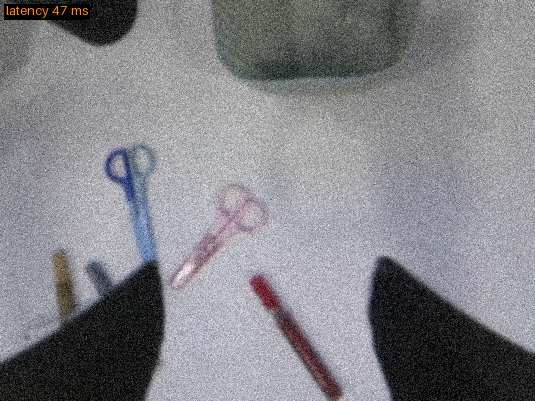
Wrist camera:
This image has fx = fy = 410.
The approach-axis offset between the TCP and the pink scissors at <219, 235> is 0.245 m.
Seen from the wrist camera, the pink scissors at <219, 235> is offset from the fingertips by 0.041 m left.
